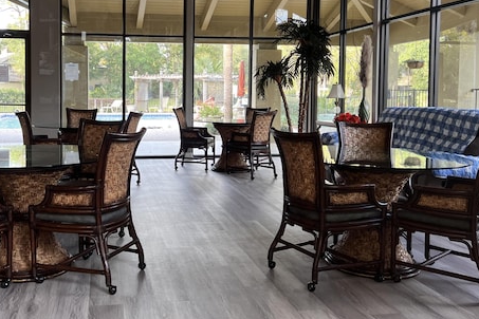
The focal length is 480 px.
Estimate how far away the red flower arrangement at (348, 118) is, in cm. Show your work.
Edge pixels: (334, 118), (362, 121)
Real span ≈ 33.0 cm
Apparent span = √((362 - 334)² + (121 - 118)²) = 28 px
Depth = focal length × real span / apparent span = 480 × 33.0 / 28 = 565.7 cm
